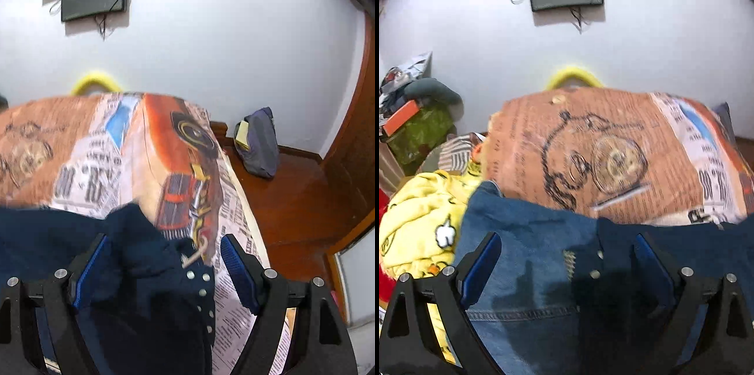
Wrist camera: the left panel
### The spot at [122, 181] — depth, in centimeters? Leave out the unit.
30.5

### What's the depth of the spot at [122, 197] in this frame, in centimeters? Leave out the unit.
29.4

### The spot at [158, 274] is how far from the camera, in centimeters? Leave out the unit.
16.8

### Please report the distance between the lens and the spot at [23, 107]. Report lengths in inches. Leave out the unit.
13.2

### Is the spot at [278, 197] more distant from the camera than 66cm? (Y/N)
Y

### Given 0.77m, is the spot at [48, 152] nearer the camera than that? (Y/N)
Y

